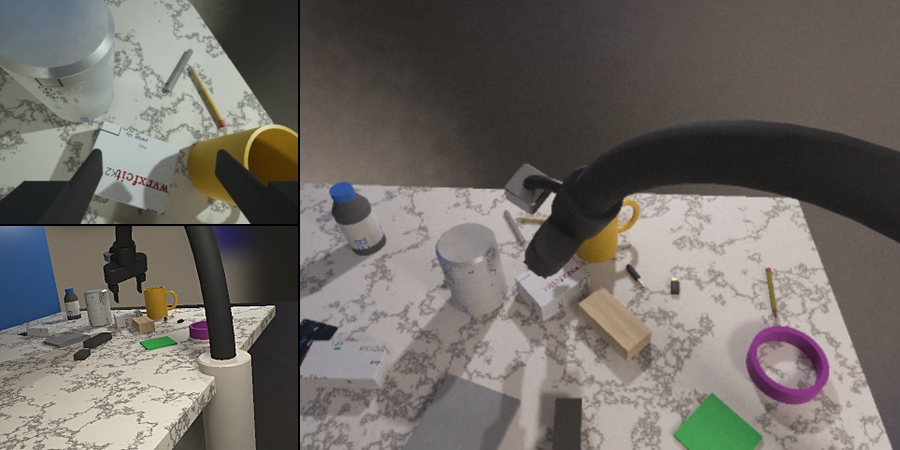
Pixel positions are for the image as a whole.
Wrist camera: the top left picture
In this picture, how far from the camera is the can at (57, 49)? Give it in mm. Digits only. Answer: 89
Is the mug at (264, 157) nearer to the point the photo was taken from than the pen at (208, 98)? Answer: Yes.
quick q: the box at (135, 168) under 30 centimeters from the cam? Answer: Yes.
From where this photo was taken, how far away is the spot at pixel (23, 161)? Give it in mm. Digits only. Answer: 165
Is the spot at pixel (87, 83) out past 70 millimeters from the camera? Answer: Yes.
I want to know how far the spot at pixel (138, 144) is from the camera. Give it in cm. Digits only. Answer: 16.0
